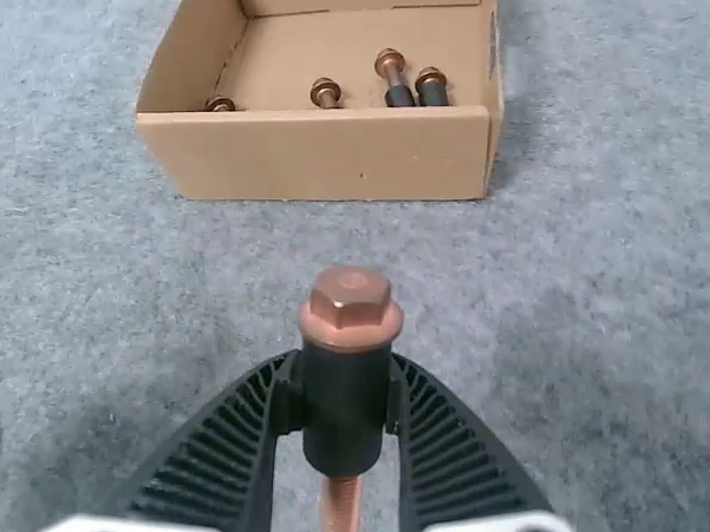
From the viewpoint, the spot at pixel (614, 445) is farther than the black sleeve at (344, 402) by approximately 12 cm.
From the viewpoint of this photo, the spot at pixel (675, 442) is 23 cm away.
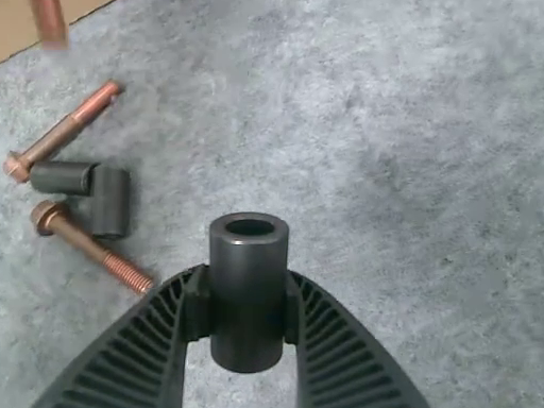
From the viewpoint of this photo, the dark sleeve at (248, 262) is 11 cm away.
